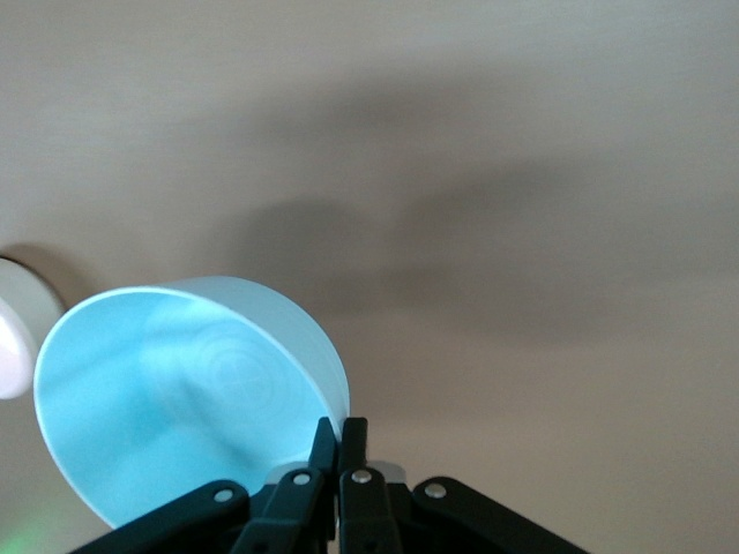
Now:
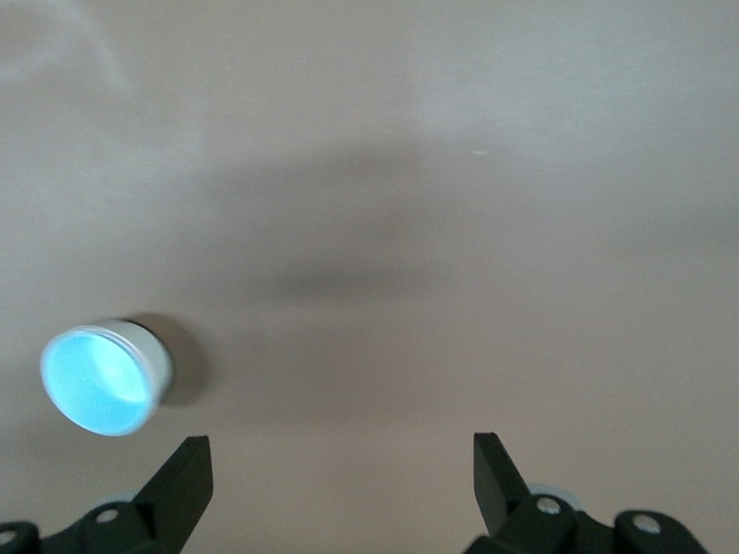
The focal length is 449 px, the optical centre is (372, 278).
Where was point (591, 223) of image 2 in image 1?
[647, 43]
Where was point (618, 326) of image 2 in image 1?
[684, 229]
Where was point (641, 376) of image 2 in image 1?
[718, 311]
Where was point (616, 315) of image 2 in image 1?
[681, 212]
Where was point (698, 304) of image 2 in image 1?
out of view
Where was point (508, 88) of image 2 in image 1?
out of view
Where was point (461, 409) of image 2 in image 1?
[438, 359]
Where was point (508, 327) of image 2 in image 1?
[502, 238]
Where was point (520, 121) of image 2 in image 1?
out of view
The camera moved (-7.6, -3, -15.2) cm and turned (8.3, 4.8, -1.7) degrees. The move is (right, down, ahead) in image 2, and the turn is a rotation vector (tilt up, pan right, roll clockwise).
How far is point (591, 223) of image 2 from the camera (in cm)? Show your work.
In image 1: (647, 43)
Lens distortion: small
With the camera's turn undone = (647, 43) rotated by (-8.3, -4.8, 1.7) degrees = (589, 135)
Disparity in y = 135 - 223 = -88 px
Pixels from centre = 135 - 278 = -143 px
Depth = (focal length * move down - pixels from centre * move ahead) / disparity = (449 * (-3) - (-143) * (-15.2)) / (-88) = (-1347 - 2173.6) / (-88) = -3520.6 / (-88) = 40.0 cm
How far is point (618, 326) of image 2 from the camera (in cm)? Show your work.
In image 1: (684, 229)
Lens distortion: small
With the camera's turn undone = (684, 229) rotated by (-8.3, -4.8, 1.7) degrees = (630, 303)
Disparity in y = 303 - 326 = -23 px
Pixels from centre = 303 - 278 = 25 px
Depth = (focal length * move down - pixels from centre * move ahead) / disparity = (449 * (-3) - 25 * (-15.2)) / (-23) = (-1347 - (-380)) / (-23) = -967 / (-23) = 42.0 cm
